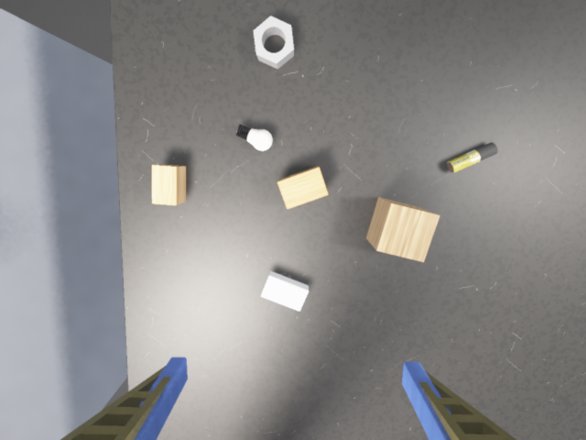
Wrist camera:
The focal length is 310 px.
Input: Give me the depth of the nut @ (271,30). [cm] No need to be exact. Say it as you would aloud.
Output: thirty-two centimetres
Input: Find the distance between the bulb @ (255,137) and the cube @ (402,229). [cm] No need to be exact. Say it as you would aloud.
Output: eighteen centimetres
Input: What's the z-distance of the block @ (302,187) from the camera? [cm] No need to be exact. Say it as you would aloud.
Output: thirty-three centimetres
